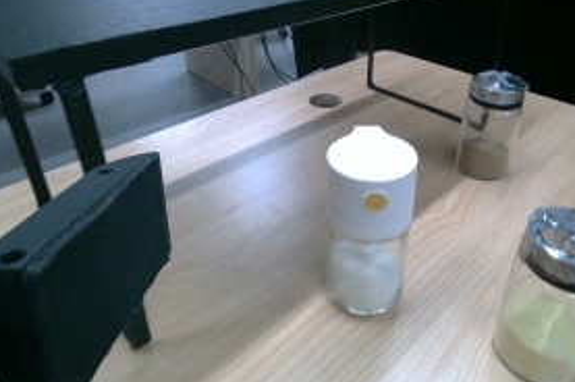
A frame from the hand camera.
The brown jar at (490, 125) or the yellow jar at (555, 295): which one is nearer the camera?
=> The yellow jar
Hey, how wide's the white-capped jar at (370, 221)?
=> 0.057 m
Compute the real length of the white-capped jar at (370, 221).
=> 0.145 m
